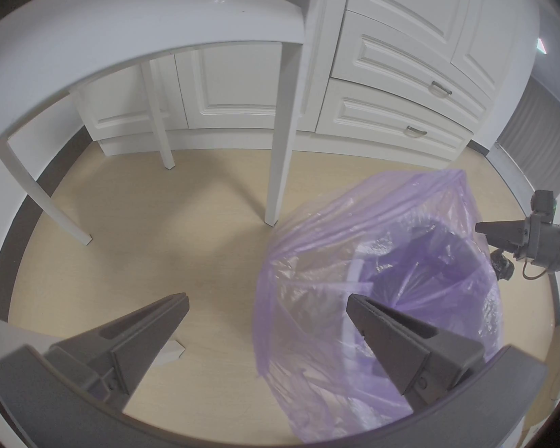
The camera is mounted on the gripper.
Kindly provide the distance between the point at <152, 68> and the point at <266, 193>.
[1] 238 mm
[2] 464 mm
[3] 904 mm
2
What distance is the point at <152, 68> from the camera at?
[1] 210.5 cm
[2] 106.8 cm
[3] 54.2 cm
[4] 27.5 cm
4
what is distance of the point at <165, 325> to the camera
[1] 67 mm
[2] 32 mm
1
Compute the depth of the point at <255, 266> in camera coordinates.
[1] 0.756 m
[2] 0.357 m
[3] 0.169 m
2
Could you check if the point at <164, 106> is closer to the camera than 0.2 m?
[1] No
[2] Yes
1
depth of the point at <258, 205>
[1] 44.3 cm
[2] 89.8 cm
1
